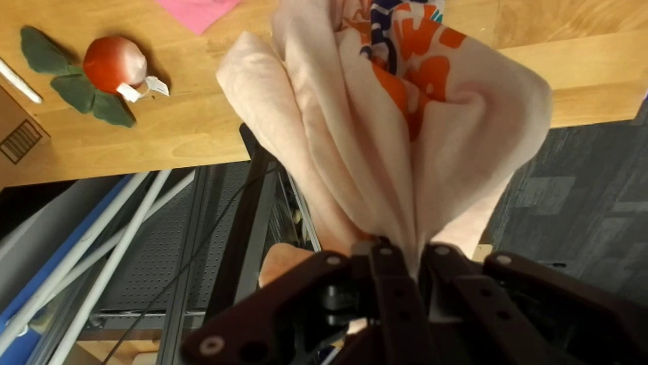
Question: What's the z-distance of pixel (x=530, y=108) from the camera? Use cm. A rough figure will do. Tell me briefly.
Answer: Roughly 14 cm from the viewpoint.

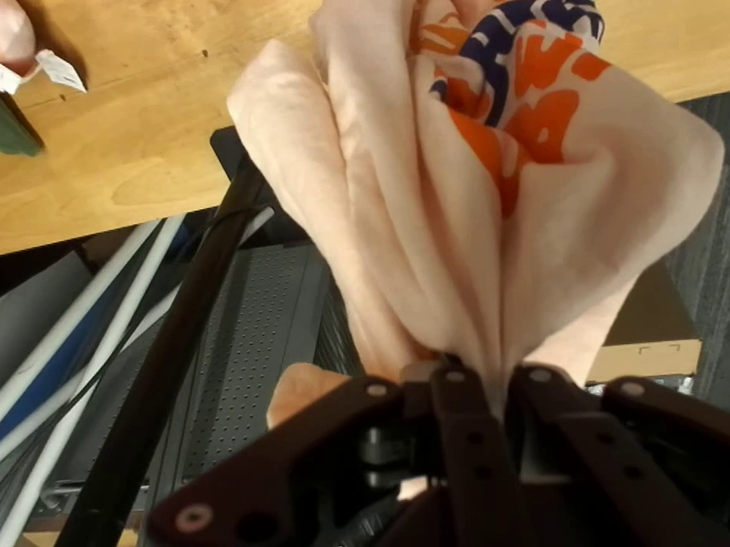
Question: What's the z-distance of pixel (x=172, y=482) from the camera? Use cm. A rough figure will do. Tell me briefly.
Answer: Roughly 96 cm from the viewpoint.

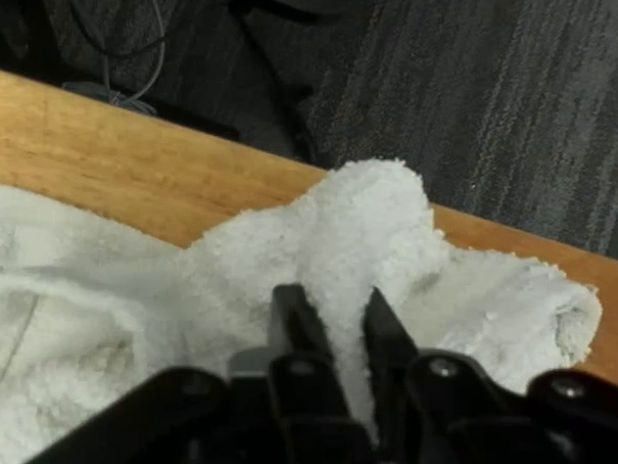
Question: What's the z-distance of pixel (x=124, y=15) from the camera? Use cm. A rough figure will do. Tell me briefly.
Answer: Roughly 114 cm from the viewpoint.

